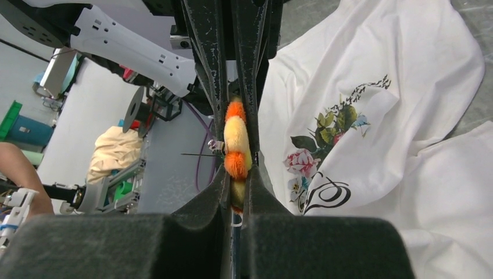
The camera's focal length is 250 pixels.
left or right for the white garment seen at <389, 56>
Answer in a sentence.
The side of the gripper that the white garment seen at <389, 56> is on is the right.
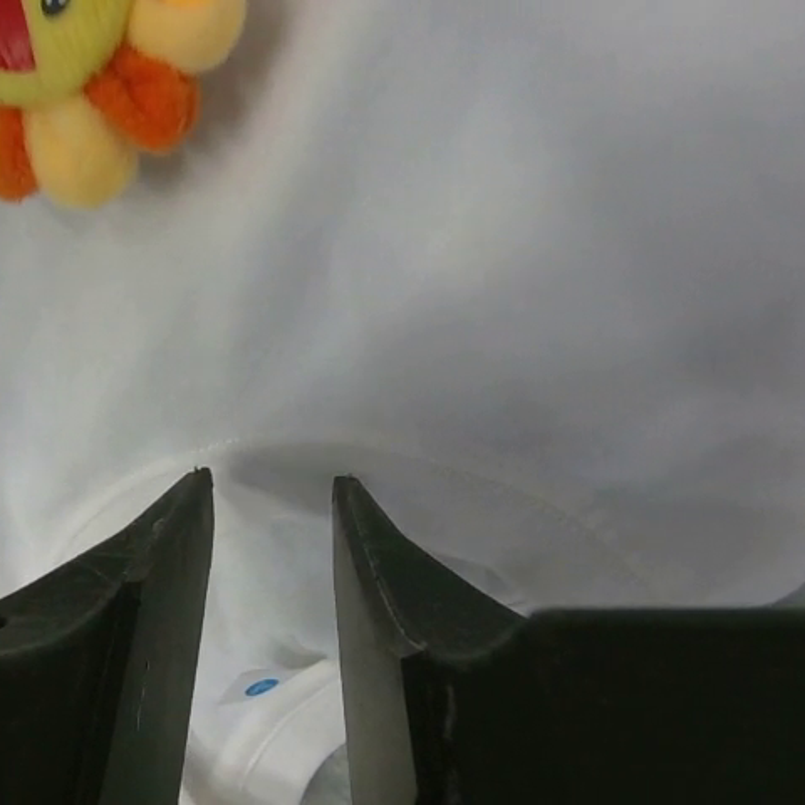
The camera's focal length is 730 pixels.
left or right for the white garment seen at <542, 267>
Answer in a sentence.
The side of the gripper that the white garment seen at <542, 267> is on is the right.
